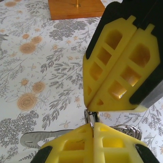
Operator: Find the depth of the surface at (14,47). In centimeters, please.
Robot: 39.6
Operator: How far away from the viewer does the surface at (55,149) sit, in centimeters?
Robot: 6.2
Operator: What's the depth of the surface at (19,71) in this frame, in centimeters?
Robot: 34.7
